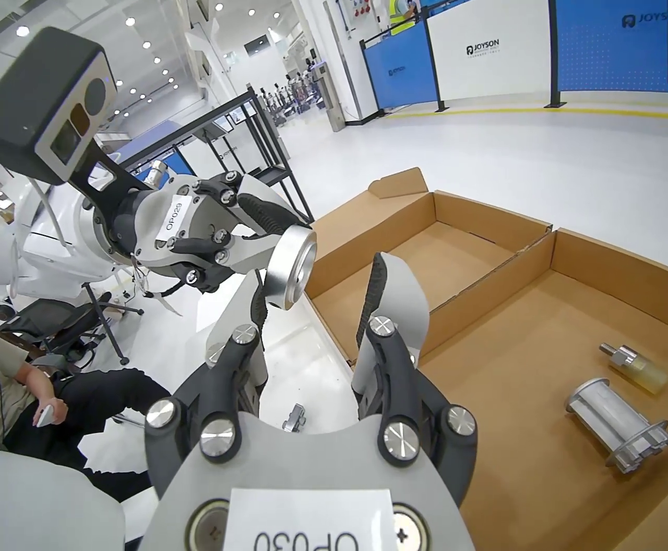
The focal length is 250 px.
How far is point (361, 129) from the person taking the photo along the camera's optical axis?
397.2 centimetres

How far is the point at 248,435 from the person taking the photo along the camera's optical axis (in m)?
0.062

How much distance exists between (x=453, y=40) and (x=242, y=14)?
393.8 centimetres

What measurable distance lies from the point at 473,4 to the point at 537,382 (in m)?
3.518

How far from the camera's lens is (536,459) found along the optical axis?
21.0 cm

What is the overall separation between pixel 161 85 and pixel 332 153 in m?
4.040

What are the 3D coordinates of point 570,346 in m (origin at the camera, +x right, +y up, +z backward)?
(0.280, -0.084, -0.261)

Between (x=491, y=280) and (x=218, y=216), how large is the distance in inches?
12.39

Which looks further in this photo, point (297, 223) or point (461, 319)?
point (461, 319)

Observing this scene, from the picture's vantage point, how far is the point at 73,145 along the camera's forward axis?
0.396 feet

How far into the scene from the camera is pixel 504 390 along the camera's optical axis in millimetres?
260

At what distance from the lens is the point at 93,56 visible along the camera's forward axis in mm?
111

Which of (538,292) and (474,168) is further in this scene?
(474,168)

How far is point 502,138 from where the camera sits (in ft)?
6.711

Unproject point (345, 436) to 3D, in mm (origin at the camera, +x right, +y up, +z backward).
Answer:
(6, -41, -62)

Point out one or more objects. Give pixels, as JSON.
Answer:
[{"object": "finned cylinder", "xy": [609, 422]}]

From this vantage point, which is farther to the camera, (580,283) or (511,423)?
(580,283)

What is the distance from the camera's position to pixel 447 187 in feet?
6.094
